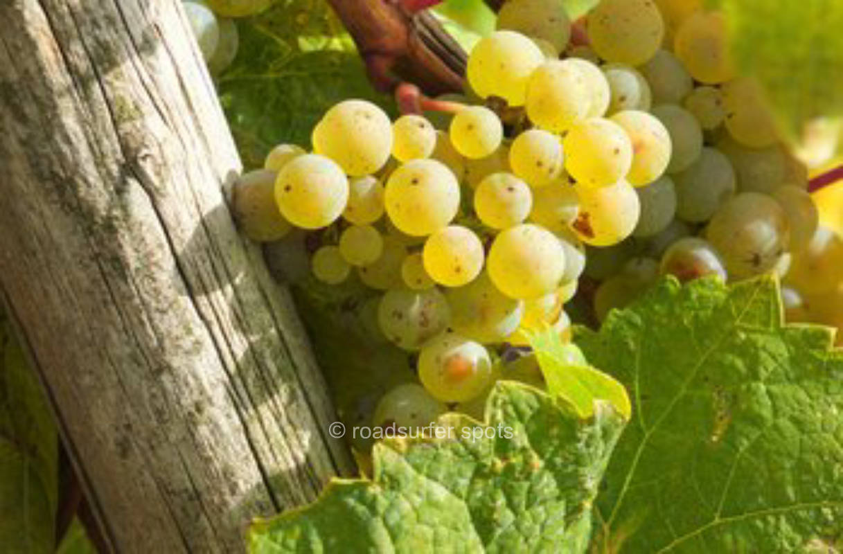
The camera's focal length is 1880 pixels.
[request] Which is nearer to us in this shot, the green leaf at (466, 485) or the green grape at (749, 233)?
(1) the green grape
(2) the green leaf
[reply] (2)
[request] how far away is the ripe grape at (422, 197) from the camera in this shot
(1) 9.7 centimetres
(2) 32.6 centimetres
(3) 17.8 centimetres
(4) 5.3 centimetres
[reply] (2)
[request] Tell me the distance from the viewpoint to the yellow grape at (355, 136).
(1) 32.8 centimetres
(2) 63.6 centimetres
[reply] (1)
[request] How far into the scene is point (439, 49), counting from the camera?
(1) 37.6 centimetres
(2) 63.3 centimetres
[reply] (1)
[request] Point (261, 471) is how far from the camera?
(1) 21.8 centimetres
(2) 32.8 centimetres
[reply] (2)
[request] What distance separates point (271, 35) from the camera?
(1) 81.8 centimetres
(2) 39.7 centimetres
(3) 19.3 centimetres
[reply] (2)
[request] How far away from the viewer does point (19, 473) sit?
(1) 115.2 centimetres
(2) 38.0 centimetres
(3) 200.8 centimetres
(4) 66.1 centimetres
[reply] (2)
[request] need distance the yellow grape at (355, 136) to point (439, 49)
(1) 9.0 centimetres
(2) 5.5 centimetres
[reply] (2)
